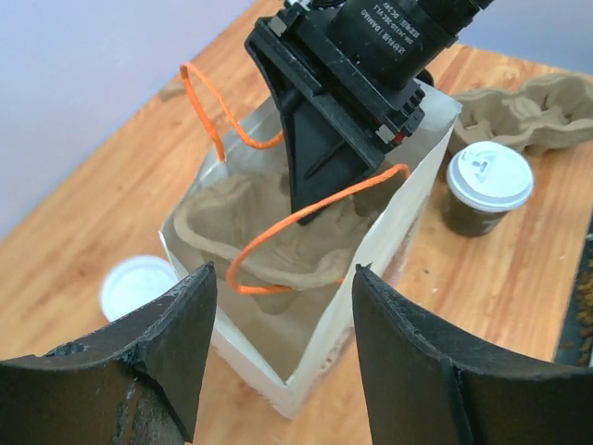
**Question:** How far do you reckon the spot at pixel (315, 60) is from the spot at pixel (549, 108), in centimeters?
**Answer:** About 52.0 centimeters.

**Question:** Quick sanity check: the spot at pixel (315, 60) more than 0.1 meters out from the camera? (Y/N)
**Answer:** Y.

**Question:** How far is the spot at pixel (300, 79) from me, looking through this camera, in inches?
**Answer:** About 8.3 inches.

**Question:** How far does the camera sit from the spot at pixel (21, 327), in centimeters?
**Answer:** About 49.4 centimeters.

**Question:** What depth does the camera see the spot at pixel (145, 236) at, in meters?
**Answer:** About 0.555 meters.

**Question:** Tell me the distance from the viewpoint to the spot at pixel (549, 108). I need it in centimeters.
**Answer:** About 58.4 centimeters.

